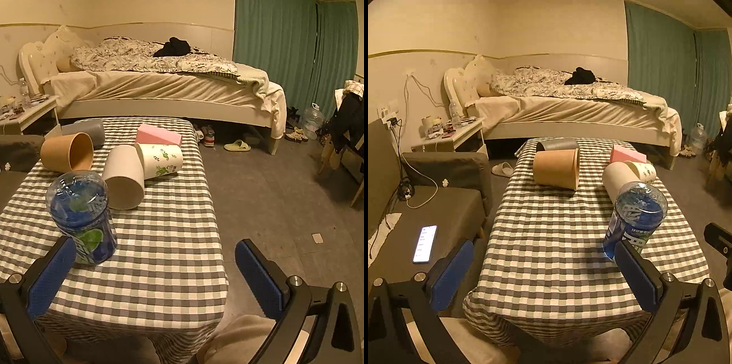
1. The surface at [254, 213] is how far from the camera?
1015 mm
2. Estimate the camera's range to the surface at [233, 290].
676 mm
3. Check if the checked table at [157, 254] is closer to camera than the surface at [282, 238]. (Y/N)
Y
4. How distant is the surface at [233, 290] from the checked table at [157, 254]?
606 mm
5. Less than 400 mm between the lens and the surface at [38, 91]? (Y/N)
N
